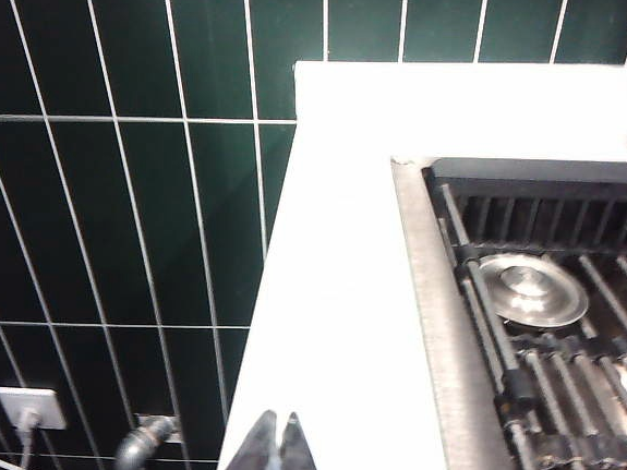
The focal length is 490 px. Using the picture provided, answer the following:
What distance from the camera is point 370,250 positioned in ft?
1.012

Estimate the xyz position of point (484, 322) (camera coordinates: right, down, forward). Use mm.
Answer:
(93, 48, 268)

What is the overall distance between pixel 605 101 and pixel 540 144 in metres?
0.106

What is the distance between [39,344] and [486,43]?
0.703m

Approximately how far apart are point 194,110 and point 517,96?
339 millimetres

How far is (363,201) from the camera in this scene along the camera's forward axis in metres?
0.363

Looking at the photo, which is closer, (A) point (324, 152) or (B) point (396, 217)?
(B) point (396, 217)

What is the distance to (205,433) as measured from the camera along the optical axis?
0.805m

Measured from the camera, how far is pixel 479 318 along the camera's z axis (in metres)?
0.272

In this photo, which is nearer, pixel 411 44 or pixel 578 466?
pixel 578 466

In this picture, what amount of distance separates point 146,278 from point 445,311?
49.1cm

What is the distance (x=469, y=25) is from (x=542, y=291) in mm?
280

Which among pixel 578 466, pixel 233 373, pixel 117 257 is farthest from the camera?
pixel 233 373

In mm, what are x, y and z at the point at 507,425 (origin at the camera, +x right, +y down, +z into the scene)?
(89, 87, 225)

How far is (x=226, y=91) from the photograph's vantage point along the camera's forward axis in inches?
20.62

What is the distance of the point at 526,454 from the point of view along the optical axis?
8.36 inches

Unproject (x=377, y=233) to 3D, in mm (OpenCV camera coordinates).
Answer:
(42, -1, 324)

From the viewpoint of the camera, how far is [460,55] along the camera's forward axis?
500 mm

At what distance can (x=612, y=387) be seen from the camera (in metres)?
0.304

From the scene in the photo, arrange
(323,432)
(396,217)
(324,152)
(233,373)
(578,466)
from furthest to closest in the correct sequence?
1. (233,373)
2. (324,152)
3. (396,217)
4. (578,466)
5. (323,432)

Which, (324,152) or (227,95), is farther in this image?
(227,95)

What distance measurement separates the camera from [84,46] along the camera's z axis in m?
0.511

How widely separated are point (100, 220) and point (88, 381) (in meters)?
0.288
